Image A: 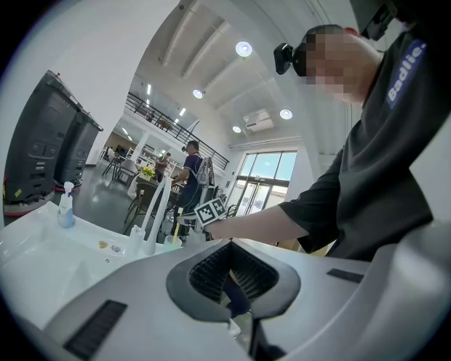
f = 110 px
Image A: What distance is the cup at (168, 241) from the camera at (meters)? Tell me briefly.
Close to 0.42 m.
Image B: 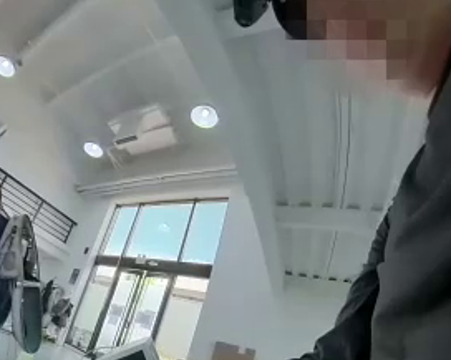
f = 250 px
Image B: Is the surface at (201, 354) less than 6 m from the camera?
Yep
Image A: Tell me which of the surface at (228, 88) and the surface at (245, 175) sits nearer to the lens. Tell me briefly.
The surface at (228, 88) is nearer the lens.
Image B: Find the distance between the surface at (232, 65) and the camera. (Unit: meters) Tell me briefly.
I'd say 1.59 m.
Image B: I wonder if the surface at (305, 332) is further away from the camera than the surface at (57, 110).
Nope
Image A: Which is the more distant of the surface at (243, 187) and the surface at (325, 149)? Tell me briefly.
My answer is the surface at (243, 187).
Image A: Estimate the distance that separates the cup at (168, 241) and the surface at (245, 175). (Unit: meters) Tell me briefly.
Roughly 6.30 m.
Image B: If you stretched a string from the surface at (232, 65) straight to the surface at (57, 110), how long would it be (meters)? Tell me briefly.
Roughly 5.83 m in a straight line.
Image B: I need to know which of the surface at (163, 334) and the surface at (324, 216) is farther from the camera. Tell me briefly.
I think the surface at (163, 334).
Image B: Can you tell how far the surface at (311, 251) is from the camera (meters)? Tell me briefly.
Around 3.51 m.
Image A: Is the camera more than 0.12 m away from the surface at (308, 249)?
Yep
